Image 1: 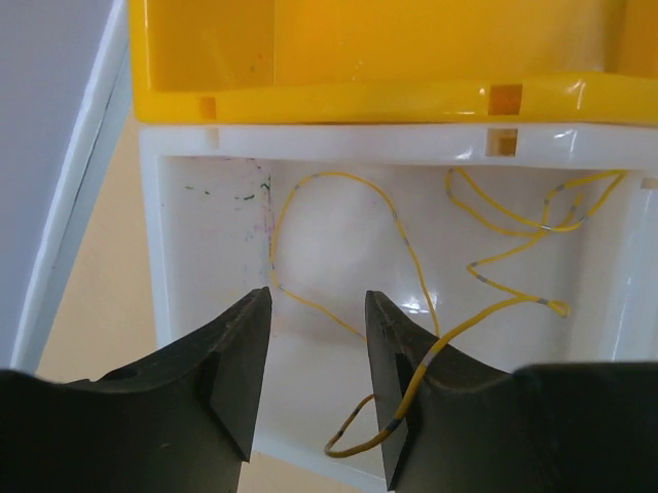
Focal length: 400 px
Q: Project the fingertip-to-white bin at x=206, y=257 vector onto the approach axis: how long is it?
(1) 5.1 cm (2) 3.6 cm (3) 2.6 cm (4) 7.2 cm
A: 3
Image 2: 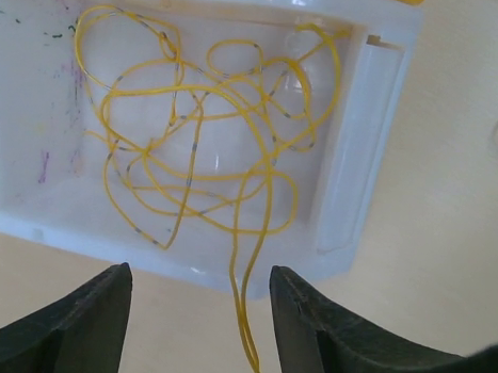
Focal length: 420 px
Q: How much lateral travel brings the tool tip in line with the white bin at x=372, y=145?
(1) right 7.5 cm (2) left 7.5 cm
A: 1
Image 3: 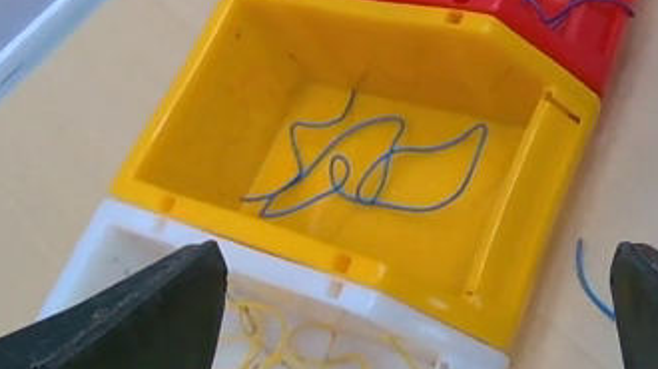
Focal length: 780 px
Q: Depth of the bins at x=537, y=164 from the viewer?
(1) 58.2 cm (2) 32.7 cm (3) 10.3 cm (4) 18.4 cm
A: 2
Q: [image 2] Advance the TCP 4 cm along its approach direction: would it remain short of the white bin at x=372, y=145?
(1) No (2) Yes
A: 2
